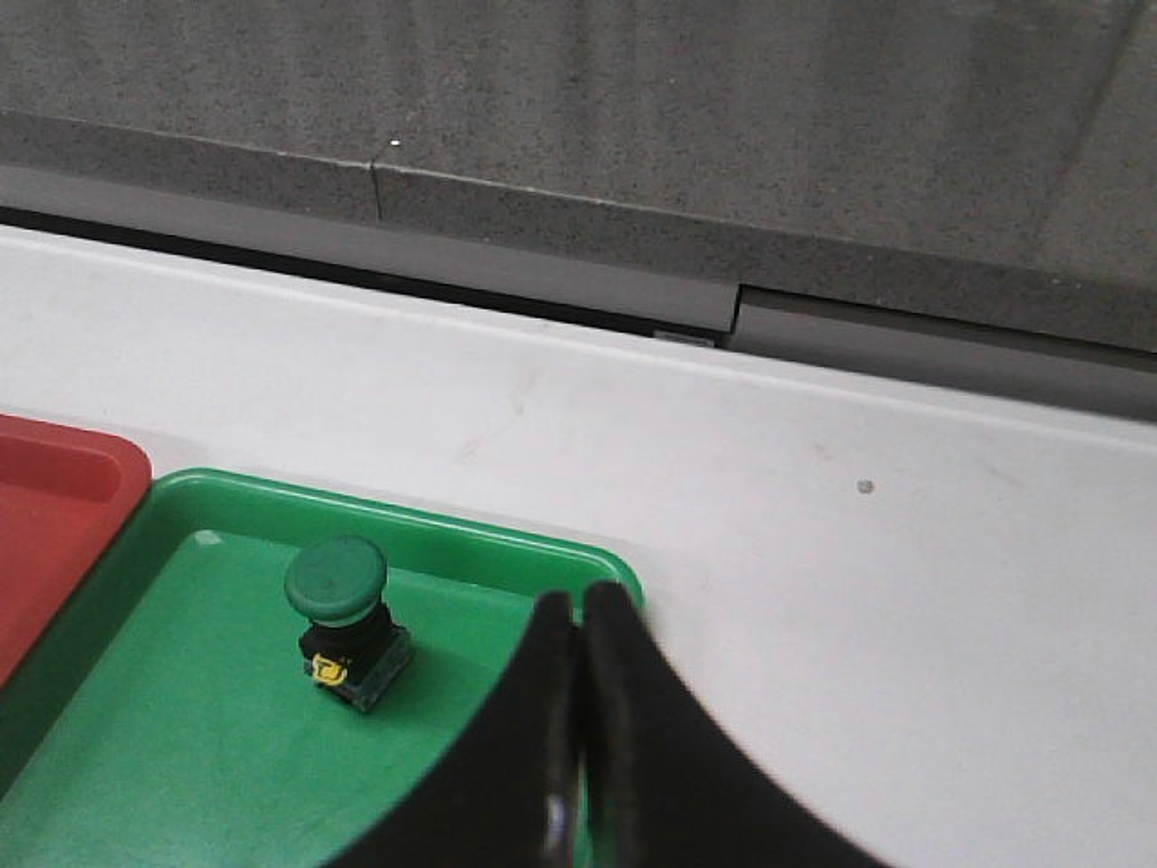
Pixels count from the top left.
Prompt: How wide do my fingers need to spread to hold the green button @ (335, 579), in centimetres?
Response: 3.6 cm

